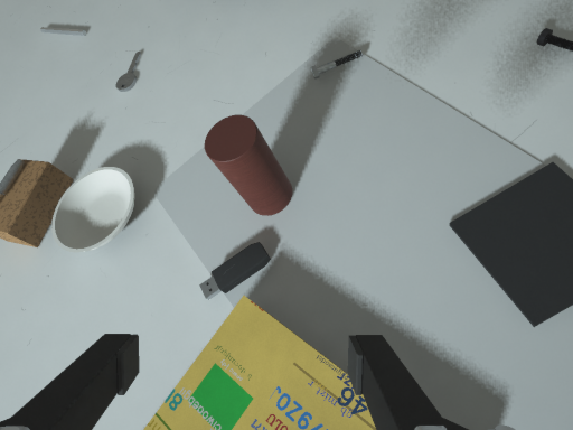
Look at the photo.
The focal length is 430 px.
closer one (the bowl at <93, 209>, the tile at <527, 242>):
tile
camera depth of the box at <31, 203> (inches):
14.3
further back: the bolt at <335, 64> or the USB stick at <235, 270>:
bolt
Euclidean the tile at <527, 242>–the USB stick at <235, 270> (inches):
7.1
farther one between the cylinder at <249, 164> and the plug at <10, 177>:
plug
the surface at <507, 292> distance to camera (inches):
9.3
